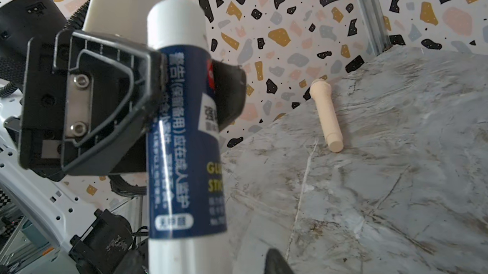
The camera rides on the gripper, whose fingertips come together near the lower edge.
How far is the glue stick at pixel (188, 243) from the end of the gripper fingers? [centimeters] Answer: 1.7
